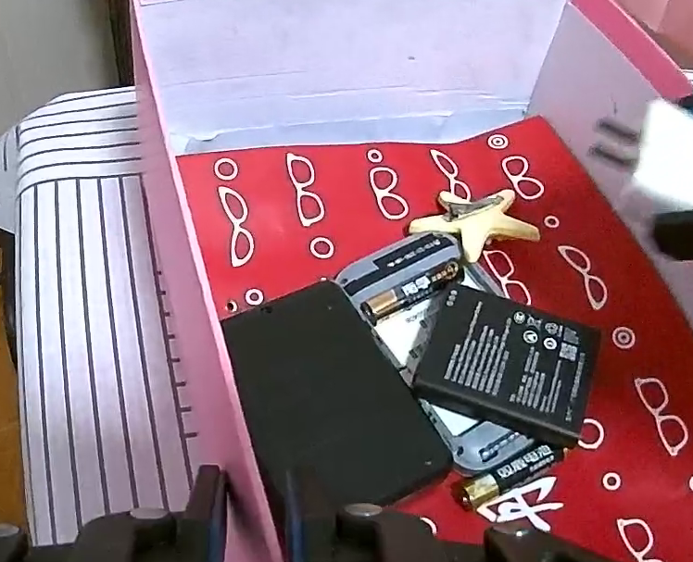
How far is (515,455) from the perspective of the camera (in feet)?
0.772

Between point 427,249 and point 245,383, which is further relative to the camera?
point 427,249

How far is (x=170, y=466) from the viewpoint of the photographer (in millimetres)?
230

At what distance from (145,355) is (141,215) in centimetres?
7.3

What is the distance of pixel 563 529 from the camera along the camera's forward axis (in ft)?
0.746

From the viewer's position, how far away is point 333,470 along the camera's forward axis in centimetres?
21.9

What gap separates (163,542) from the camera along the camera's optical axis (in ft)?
0.319

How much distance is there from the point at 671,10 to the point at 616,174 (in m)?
0.792

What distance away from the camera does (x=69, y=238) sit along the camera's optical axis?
285 millimetres

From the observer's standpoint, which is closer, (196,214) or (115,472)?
(115,472)

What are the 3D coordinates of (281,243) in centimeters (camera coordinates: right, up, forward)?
(-2.7, 1.6, 28.9)

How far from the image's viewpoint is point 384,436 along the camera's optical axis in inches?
9.05

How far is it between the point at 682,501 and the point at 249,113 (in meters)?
0.238

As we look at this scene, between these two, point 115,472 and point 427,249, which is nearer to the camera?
point 115,472

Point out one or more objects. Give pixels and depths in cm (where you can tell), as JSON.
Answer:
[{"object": "flat black battery", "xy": [510, 365], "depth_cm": 24.7}, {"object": "pink box", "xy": [213, 342]}, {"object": "cream star clip", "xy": [468, 217], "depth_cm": 30.0}, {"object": "black phone", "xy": [333, 397], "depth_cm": 23.6}]

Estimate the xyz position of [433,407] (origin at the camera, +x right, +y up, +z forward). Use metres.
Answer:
(0.031, -0.044, 0.244)

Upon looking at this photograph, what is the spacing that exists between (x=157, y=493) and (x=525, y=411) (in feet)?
0.426

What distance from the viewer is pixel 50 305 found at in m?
0.263
